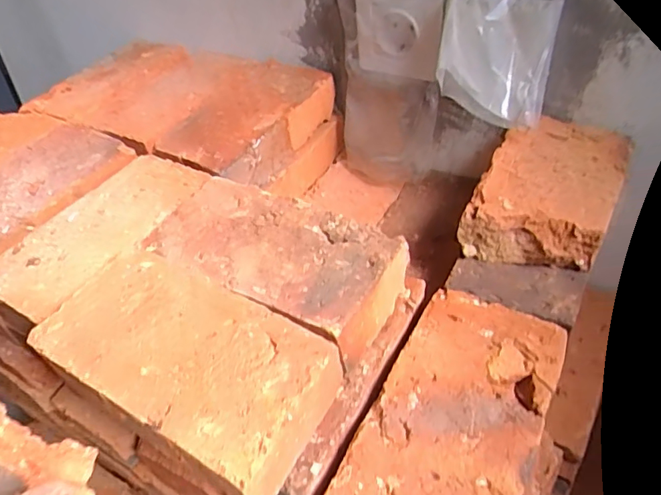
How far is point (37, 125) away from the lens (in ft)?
1.73

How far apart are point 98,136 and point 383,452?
1.293ft

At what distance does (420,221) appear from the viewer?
0.52 meters

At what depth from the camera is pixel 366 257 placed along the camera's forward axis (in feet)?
1.15

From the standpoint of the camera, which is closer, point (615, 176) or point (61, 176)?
point (615, 176)

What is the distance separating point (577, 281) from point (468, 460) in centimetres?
17.1

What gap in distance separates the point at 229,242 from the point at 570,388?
1.127 ft

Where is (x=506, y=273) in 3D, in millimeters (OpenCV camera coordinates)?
(139, 21, 408)

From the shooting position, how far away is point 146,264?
0.37 metres

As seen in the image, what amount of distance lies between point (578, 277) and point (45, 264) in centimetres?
40.9

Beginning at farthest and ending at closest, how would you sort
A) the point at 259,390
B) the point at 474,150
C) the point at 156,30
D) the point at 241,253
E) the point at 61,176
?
the point at 156,30, the point at 474,150, the point at 61,176, the point at 241,253, the point at 259,390

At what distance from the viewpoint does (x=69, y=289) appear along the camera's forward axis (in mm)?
368

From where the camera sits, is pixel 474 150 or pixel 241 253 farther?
pixel 474 150

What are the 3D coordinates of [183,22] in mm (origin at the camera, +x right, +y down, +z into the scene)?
(-181, -278, 639)

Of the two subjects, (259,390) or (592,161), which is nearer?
(259,390)

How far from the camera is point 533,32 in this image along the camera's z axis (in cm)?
41.0

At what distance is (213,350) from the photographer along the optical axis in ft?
1.04

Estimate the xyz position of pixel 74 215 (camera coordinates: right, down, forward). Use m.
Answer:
(-0.213, -0.027, 0.432)

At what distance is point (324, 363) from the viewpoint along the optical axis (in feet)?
0.99

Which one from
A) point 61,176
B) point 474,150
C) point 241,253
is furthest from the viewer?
point 474,150

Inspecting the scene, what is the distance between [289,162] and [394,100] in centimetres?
12.2

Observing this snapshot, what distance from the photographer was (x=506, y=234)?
397mm

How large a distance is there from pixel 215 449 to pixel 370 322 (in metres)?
0.13
